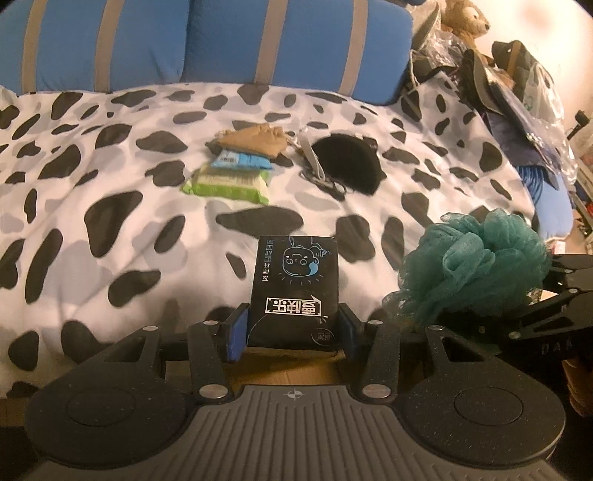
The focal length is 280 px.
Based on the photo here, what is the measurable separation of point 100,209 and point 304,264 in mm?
273

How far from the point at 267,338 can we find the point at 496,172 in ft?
2.146

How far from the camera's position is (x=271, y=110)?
53.6 cm

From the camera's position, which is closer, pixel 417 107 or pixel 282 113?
pixel 282 113

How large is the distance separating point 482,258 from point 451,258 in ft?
0.069

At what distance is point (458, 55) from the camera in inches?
23.12

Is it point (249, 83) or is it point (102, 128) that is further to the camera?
point (249, 83)

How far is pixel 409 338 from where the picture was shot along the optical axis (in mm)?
88

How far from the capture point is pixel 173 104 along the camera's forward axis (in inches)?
17.30

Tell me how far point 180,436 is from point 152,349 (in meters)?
0.039

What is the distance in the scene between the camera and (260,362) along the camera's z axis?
254 mm

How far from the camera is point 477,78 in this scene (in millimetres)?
557

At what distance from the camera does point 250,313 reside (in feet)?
0.440

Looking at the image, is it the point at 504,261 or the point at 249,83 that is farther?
the point at 249,83

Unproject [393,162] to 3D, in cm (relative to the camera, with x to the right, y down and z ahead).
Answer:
(19.5, -16.6, 50.2)

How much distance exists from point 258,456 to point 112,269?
0.272 metres

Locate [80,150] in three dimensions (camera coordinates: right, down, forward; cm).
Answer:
(-34.8, -15.8, 32.8)

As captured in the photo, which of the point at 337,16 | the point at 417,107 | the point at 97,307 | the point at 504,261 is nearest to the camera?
the point at 504,261

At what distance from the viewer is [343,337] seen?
12.1 cm

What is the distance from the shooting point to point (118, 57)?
0.401 metres

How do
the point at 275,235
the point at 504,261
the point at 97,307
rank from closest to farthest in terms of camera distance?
1. the point at 504,261
2. the point at 97,307
3. the point at 275,235

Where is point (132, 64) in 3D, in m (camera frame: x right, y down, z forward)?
(-0.354, -0.399, 0.428)

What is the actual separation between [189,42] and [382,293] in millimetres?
642
